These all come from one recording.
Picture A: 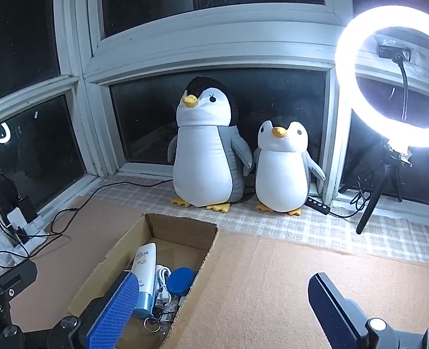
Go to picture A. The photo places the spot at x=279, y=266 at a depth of 15.2in.
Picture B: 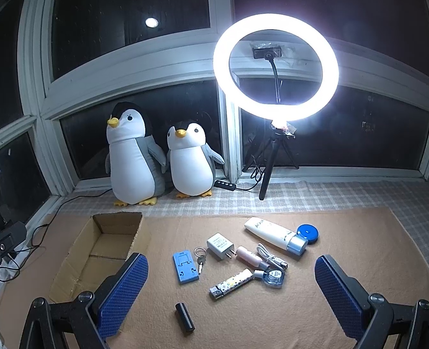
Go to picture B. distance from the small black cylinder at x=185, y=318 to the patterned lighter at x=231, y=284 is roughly 4.0in
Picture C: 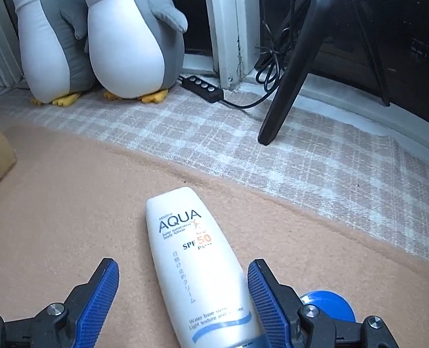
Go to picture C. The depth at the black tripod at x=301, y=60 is 7.0in.
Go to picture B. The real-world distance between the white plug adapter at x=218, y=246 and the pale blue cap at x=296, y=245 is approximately 6.2in.
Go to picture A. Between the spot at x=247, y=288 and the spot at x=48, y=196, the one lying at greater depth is the spot at x=48, y=196.
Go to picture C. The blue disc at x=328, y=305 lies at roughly 4.4in from the camera.
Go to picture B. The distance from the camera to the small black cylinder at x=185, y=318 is 10.0in.
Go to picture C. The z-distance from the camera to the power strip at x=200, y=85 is 11.7in.
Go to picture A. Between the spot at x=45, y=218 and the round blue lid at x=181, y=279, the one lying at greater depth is the spot at x=45, y=218.
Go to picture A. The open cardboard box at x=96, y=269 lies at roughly 13.2in from the camera.
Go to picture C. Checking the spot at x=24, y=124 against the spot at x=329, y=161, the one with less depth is the spot at x=329, y=161.
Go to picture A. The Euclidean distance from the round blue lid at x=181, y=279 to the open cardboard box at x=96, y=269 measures 5.8in.
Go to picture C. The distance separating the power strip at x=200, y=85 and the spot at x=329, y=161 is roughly 7.2in.
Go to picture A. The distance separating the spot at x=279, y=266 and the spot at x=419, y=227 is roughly 16.3in.
